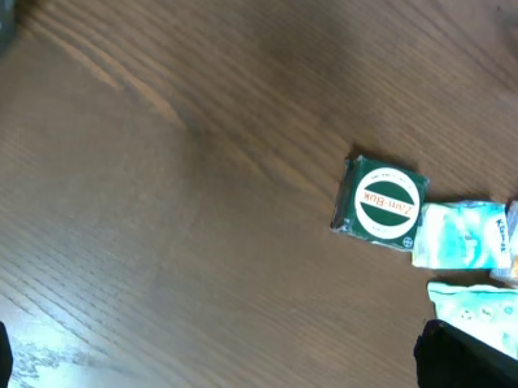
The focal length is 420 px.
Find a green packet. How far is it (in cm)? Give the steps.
Pixel: (381, 196)
Opposite edges: (339, 191), (418, 213)
Span in the image = √((418 − 339)² + (213 − 191)²) = 82 px
Physical span ≈ 6.4 cm
Distance = focal length × physical span / span in the image = 420 × 6.4 / 82 = 32.8 cm
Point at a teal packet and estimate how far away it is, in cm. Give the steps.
Pixel: (461, 242)
Opposite edges: (417, 235), (508, 235)
Span in the image = 508 − 417 = 91 px
Physical span ≈ 7.6 cm
Distance = focal length × physical span / span in the image = 420 × 7.6 / 91 = 35.1 cm
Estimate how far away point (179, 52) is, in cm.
34.3
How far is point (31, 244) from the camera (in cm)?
31.4
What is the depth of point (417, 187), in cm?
33.6
